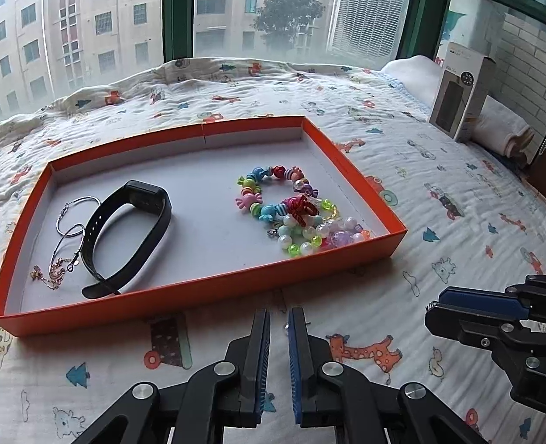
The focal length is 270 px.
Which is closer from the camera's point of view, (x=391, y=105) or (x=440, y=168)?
(x=440, y=168)

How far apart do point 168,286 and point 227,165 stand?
0.16 metres

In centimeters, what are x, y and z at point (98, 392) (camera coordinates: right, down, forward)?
(-10.1, 9.3, 10.5)

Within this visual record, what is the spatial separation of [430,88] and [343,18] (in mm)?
267

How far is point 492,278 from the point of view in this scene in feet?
0.59

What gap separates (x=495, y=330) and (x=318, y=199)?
16.6 cm

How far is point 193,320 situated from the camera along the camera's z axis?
147 millimetres

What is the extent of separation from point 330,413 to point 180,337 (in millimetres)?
105

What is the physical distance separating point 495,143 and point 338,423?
21.98 inches

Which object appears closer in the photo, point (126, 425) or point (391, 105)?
point (126, 425)

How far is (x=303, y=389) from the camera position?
0.07m

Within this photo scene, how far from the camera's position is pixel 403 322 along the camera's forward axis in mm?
152

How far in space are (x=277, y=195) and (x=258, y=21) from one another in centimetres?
45.6

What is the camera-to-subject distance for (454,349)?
0.14 m

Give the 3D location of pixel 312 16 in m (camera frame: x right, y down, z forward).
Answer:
(0.085, -0.472, 0.476)

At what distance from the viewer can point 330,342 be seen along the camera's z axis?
0.468 feet

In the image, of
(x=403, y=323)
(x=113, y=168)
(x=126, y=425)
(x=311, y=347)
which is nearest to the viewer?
(x=126, y=425)

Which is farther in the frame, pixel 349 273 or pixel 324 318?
pixel 349 273

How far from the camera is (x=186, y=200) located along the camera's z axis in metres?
0.22

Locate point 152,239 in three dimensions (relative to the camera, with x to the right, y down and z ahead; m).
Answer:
(-0.082, 0.010, 0.168)

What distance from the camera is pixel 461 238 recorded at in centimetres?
21.3

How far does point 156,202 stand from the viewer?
0.628 feet

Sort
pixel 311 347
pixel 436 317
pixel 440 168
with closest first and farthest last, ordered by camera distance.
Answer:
1. pixel 311 347
2. pixel 436 317
3. pixel 440 168
